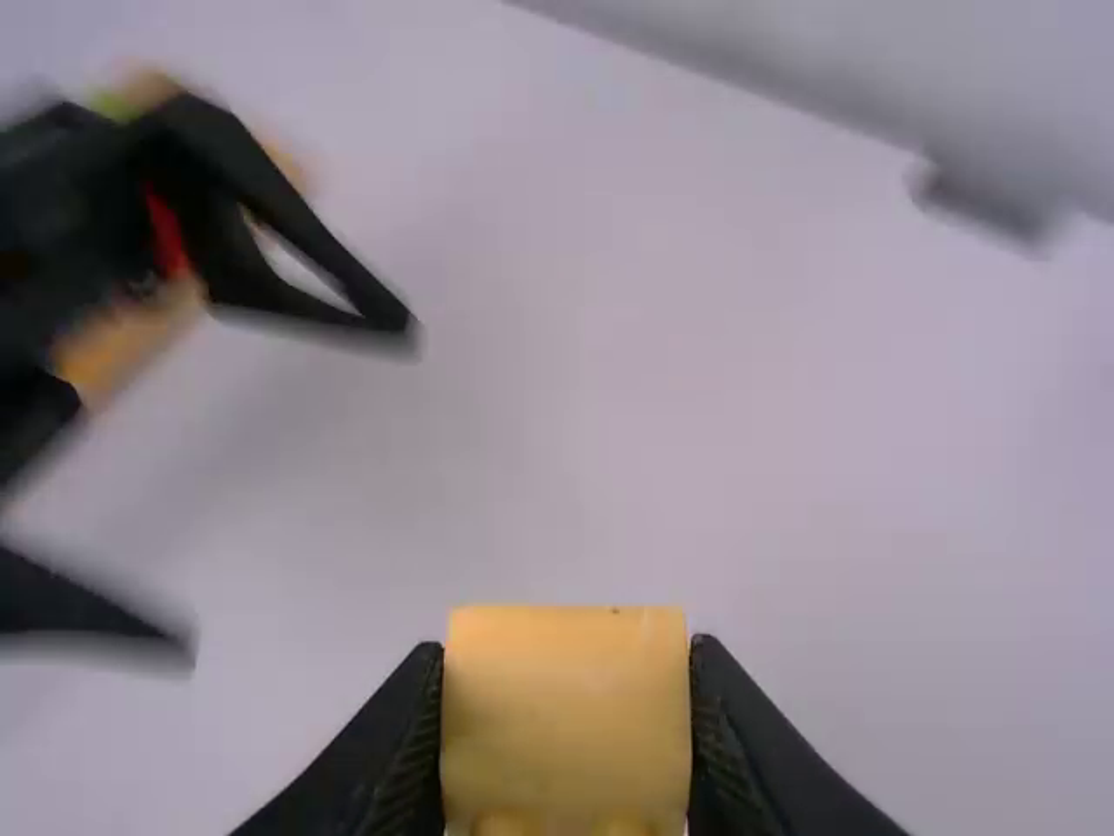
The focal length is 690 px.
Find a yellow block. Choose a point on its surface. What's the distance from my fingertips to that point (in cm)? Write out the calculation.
Where the fingertips would meet: at (564, 676), depth ≈ 9.5 cm
Yellow block: at (566, 739), depth ≈ 8.3 cm
Forward = object depth - fingertip depth = 8.3 - 9.5 = -1.2 cm
Right of the fingertips ≈ 0.0 cm
Down from the fingertips ≈ 0.3 cm
Straight-line distance = √(forward² + right² + down²) = √((-1.2)² + 0.0² + 0.3²) = 1.2 cm
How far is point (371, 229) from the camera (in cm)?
45.6
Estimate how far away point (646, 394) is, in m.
0.340
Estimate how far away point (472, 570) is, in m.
0.324
